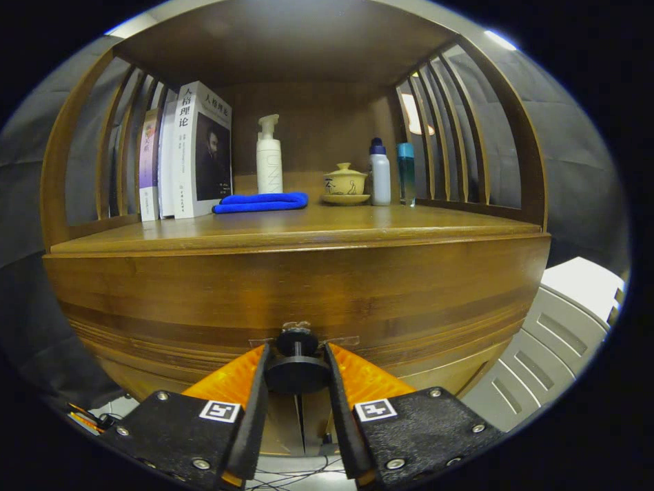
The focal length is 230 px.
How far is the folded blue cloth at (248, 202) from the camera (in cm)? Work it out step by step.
Physical size ≈ 13.7 cm
Edges: (215, 205), (308, 199)
Size in pixels = √((308 - 215)² + (205 - 199)²) = 93 px
Depth = focal length · physical size / size in pixels = 230 · 13.7 / 93 = 33.9 cm
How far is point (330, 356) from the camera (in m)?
0.11
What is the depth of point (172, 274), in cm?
12.5
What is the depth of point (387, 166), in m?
0.34
